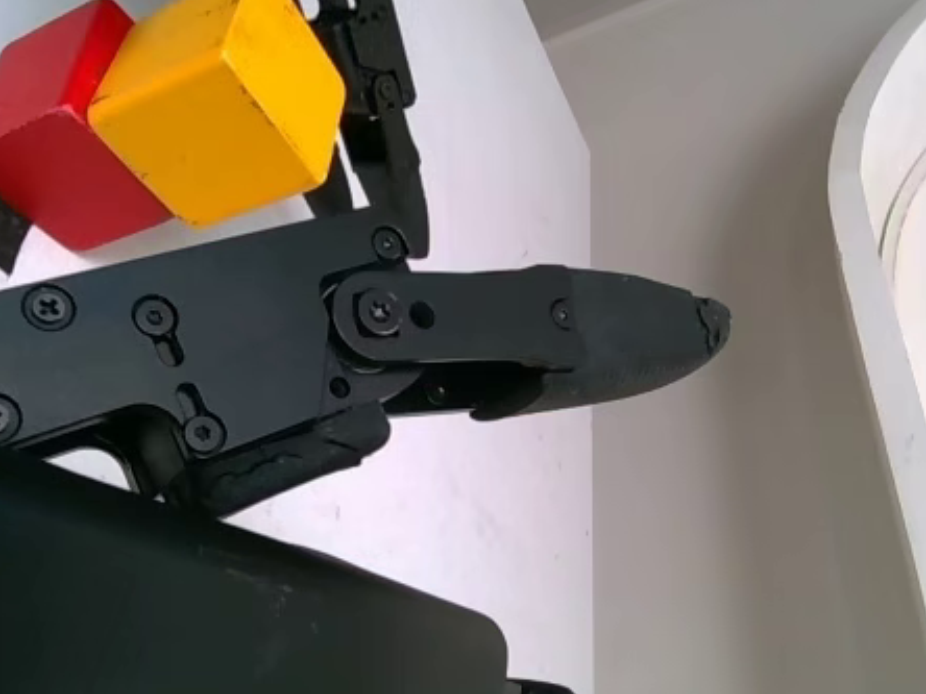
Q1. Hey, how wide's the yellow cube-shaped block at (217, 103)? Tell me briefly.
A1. It measures about 0.066m.

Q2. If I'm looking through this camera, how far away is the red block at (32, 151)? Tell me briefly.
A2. It's roughly 0.229m from the lens.

